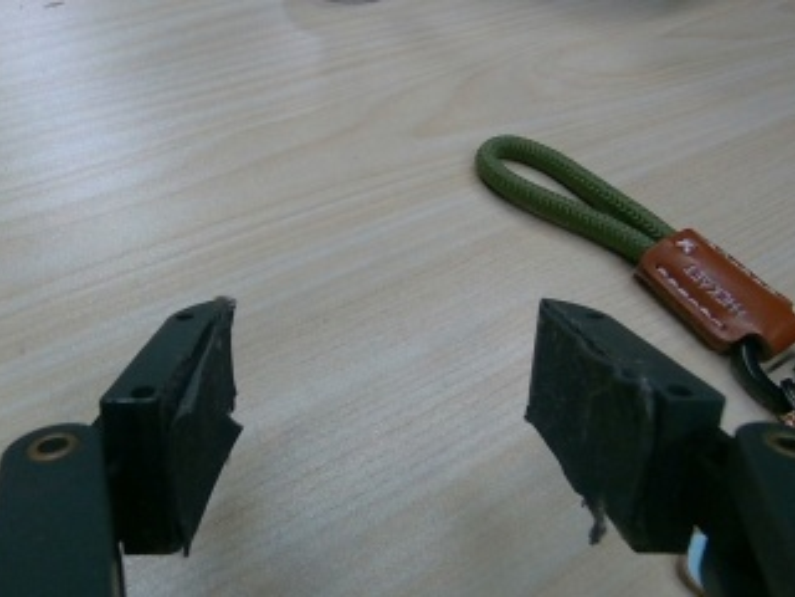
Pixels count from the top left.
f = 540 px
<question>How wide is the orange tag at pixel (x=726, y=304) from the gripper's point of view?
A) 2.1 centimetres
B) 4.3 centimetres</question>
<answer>A</answer>
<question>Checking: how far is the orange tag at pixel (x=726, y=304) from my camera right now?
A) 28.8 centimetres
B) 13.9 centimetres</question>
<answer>B</answer>
